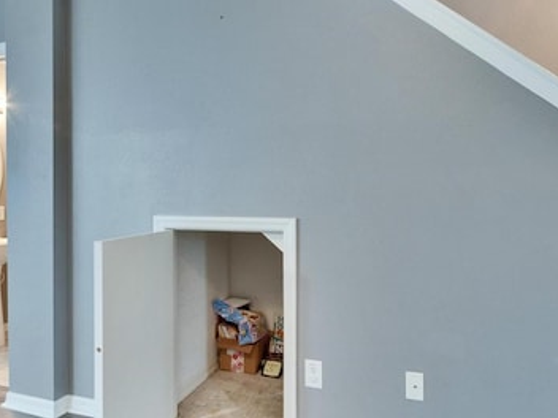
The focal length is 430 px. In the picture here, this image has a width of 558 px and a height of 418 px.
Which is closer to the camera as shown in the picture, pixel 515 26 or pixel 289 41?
pixel 289 41

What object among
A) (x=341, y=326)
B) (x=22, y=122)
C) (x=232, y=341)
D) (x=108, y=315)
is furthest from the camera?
(x=232, y=341)

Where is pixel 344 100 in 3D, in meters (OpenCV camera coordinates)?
(0.29, -0.49, 1.97)

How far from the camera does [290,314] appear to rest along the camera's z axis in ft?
6.72

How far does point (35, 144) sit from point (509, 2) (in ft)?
9.57

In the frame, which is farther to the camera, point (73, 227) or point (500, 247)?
point (73, 227)

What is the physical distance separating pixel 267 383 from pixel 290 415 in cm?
83

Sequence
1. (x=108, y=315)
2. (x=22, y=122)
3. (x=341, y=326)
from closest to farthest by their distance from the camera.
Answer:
(x=108, y=315)
(x=341, y=326)
(x=22, y=122)

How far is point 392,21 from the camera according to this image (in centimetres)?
190

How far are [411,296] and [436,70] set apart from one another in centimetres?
96

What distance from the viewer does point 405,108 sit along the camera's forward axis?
6.23 feet

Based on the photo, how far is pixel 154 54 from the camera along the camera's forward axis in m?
2.25

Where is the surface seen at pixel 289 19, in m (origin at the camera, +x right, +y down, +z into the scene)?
(0.04, -0.90, 2.04)

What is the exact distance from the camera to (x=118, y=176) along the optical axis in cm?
235

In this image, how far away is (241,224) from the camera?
2.13m

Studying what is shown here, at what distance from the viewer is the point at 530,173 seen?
5.84ft

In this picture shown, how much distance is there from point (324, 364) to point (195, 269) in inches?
42.9

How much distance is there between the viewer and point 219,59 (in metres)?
2.14

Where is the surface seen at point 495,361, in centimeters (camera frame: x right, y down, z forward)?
(86, 61, 183)

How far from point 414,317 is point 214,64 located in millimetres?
1516

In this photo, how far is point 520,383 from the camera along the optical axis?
181cm

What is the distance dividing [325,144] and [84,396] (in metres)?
1.96
